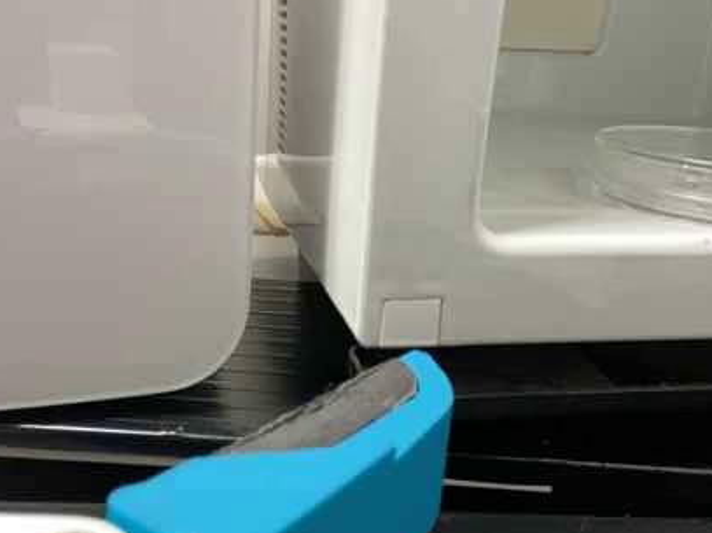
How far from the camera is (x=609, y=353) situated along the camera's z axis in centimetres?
26.5

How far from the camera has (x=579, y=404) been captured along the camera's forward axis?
0.240 meters

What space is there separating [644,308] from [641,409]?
0.031 meters

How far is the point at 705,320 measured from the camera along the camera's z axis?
250 mm

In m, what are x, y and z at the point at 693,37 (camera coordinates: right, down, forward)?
(0.196, -0.134, 0.476)

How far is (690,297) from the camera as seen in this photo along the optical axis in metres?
0.246

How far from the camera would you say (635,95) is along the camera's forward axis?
0.486 m

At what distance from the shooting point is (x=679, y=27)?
474mm

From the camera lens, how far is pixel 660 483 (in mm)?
239

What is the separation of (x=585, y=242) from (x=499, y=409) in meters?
0.056

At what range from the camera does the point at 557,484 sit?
0.237 metres

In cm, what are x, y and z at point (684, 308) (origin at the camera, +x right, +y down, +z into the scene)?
(10.0, 1.3, 24.7)

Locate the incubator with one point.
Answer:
(413, 238)
